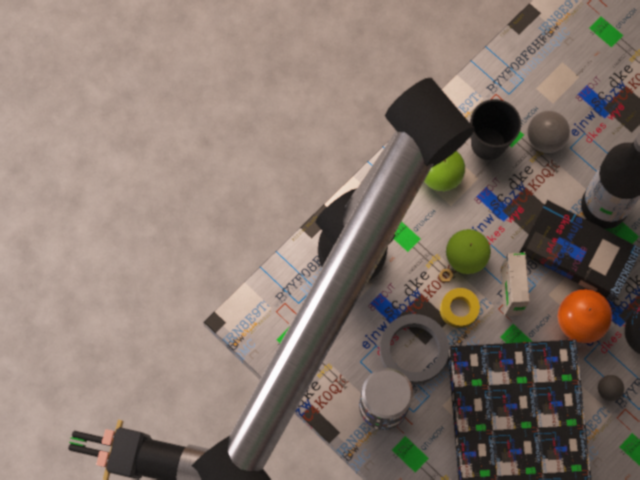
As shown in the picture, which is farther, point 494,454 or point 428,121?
point 494,454

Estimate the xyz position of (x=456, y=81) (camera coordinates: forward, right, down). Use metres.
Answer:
(2.458, 0.220, -0.256)

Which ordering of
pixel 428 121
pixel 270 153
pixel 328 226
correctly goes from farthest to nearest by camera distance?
pixel 270 153, pixel 328 226, pixel 428 121

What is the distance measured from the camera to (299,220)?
3.287 metres

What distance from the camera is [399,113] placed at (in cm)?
200.1

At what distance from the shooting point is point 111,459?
6.990ft

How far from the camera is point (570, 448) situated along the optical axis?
7.344 ft

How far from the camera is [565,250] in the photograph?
2.339 m

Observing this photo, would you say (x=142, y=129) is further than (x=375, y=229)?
Yes

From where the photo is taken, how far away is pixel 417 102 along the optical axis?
1.990m

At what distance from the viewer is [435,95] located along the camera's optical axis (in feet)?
6.558

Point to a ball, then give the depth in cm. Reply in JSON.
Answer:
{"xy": [611, 388], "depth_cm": 227.9}

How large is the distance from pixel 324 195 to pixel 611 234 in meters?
1.056

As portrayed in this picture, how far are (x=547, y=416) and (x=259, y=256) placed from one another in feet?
3.725

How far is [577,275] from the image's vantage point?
2.331m

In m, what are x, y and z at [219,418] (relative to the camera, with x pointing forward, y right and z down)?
(3.161, -0.209, 0.370)

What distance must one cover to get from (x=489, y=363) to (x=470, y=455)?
5.56 inches

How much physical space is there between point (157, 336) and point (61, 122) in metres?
0.530
